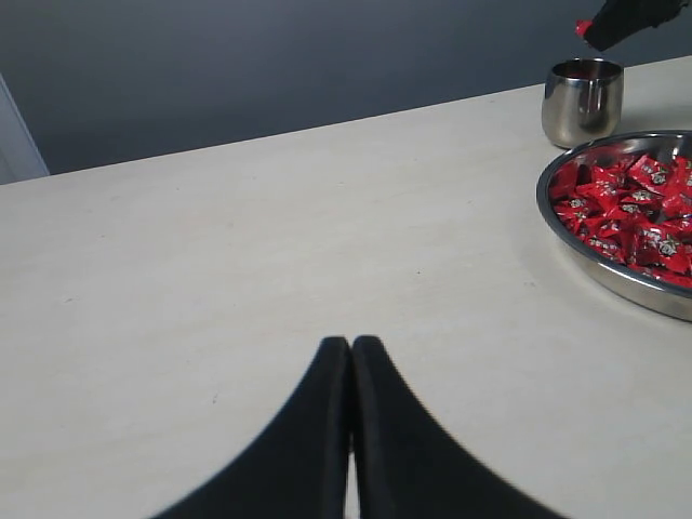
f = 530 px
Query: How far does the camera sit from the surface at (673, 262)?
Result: The surface at (673, 262) sits about 379 mm away.
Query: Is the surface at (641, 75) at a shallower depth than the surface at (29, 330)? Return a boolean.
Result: False
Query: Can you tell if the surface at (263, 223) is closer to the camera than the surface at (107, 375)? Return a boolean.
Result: False
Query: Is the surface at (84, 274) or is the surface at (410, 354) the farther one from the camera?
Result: That's the surface at (84, 274).
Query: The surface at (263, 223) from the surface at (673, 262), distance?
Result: About 347 mm.
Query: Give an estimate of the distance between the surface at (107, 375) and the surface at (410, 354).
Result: Somewhere around 213 mm.
